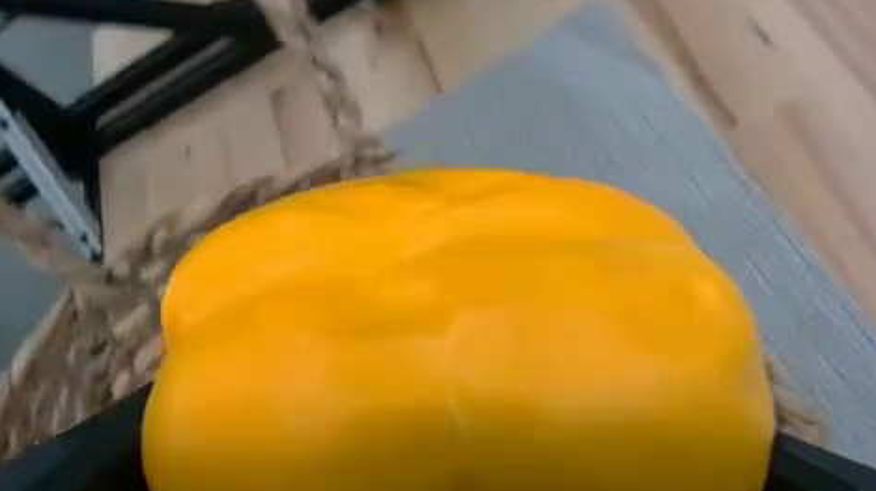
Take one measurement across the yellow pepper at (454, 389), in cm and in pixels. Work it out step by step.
Real size ≈ 6.7 cm
Opposite edges: (155, 389), (768, 389)
Apparent size = 768 - 155 = 613 px
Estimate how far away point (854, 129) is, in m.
0.318
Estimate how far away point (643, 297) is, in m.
0.065
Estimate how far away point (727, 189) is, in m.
0.335
